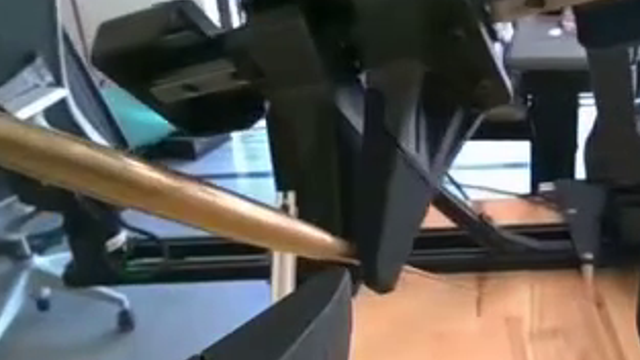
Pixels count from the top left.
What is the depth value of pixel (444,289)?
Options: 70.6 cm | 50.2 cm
70.6 cm

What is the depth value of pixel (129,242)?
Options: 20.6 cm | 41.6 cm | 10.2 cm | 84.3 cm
84.3 cm

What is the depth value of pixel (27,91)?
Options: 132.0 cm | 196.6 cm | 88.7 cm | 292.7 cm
196.6 cm

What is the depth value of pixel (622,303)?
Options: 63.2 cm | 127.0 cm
63.2 cm

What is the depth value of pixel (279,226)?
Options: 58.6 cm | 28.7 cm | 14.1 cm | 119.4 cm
14.1 cm

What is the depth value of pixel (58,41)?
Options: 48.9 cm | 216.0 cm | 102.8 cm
216.0 cm

